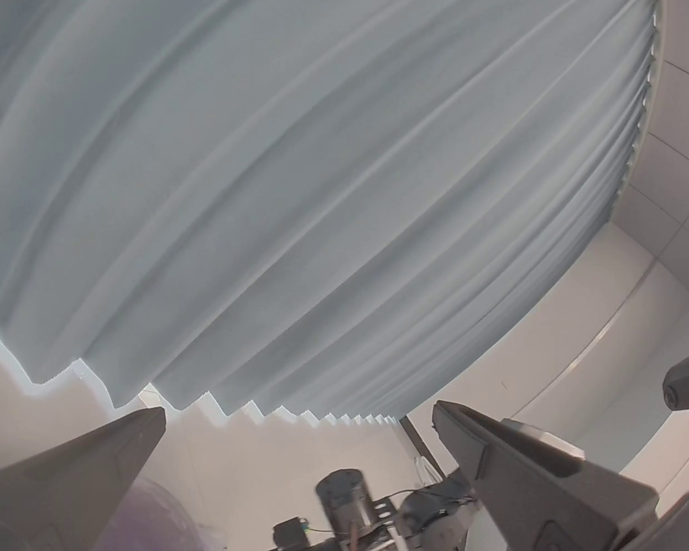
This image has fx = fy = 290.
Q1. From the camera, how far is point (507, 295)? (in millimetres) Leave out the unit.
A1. 1565

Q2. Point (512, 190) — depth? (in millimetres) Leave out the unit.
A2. 835

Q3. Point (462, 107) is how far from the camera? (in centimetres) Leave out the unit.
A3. 55.6

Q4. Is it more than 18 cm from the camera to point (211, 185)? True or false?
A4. true

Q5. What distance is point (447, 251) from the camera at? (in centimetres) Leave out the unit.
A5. 86.6

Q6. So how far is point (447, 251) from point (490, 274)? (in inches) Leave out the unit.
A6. 17.8

